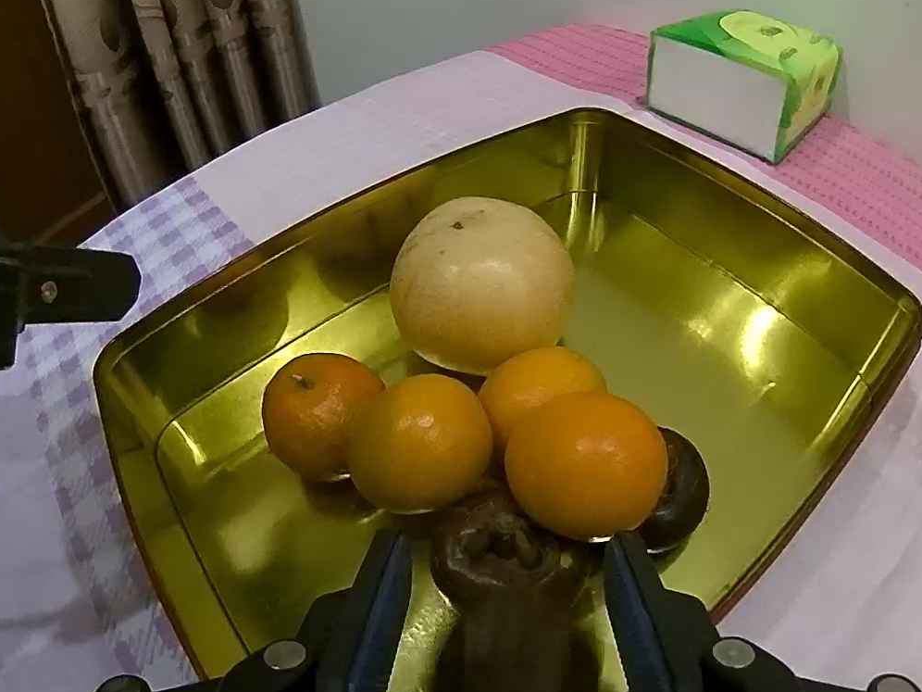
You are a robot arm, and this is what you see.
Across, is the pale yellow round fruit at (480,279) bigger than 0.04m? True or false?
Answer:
true
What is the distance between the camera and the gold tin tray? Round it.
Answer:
0.22m
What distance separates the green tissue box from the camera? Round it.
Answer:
0.27m
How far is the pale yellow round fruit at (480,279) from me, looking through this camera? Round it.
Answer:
0.17m
